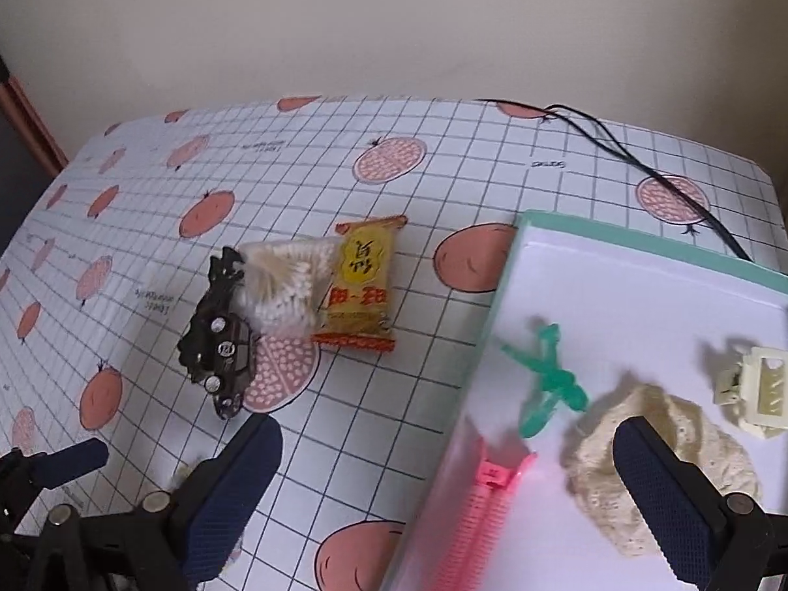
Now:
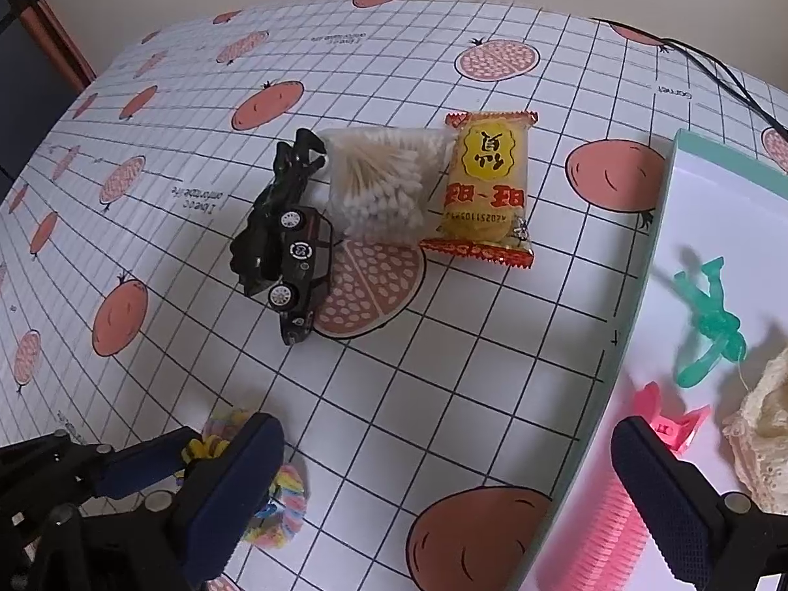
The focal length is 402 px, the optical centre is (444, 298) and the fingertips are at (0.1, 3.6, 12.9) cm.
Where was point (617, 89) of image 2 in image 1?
[491, 172]
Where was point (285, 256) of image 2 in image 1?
[216, 353]
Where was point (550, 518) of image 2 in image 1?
[405, 542]
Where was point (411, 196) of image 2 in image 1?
[303, 301]
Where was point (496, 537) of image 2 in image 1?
[376, 559]
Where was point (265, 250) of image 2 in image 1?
[203, 348]
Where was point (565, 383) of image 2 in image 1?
[424, 440]
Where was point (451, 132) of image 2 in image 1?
[340, 240]
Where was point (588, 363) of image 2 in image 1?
[442, 422]
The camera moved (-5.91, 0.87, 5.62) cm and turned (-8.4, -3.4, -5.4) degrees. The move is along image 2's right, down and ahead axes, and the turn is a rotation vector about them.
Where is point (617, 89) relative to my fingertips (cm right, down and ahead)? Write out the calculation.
Same point in image 1: (491, 172)
Lens distortion: too large to triangulate
Depth: about 25.4 cm
Right of the camera: about 13.1 cm
Down from the camera: about -15.9 cm
Offset = (right, down, depth) - fingertips = (13.1, -15.9, 25.4) - (0.1, 3.6, 12.9) = (13.0, -19.5, 12.5) cm
Between the fingers? no
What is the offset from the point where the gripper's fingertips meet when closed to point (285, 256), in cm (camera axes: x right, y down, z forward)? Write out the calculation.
Same point in image 1: (216, 353)
Lens distortion: too large to triangulate
Depth: about 18.4 cm
Right of the camera: about -7.7 cm
Down from the camera: about -2.1 cm
Offset = (right, down, depth) - fingertips = (-7.7, -2.1, 18.4) - (0.1, 3.6, 12.9) = (-7.8, -5.7, 5.5) cm
Between the fingers? no
